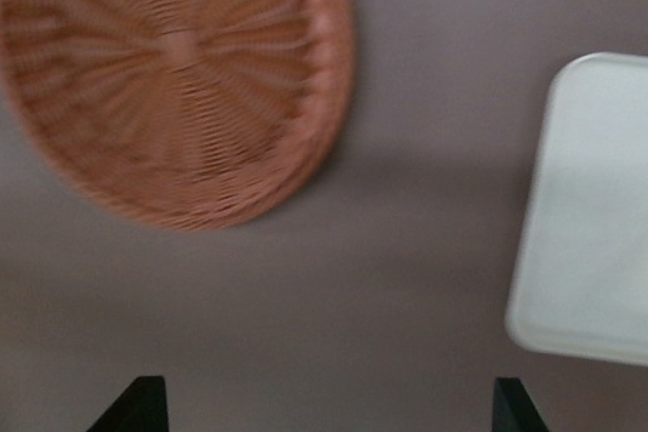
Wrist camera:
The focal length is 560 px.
Operator: Left or right of the gripper: the tray at (601,199)?
Robot: right
Operator: Question for the scene: gripper goes 0.2 meters ahead in its facing direction — is the tray at (601,199) still beyond it? True or false?
Robot: true
